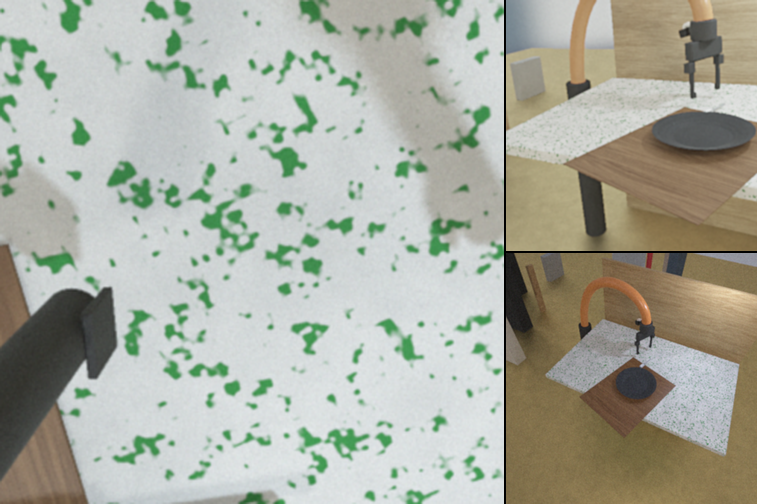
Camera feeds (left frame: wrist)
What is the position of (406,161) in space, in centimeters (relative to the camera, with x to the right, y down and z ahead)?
(3.9, -2.3, 18.0)

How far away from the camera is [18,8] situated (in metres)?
0.174

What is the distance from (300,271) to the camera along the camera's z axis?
0.191 meters

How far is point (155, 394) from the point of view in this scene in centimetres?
20.5

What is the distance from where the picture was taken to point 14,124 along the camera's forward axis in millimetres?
183

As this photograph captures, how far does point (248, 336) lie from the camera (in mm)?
198

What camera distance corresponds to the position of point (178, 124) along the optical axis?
0.180 m

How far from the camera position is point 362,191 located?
183 millimetres

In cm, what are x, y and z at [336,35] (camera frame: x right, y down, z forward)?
(2.0, -5.2, 17.1)

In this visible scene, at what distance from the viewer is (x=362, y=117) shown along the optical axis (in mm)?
177

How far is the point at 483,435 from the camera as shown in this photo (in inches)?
8.04

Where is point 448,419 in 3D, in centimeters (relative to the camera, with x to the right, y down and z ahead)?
(5.6, 4.8, 20.3)
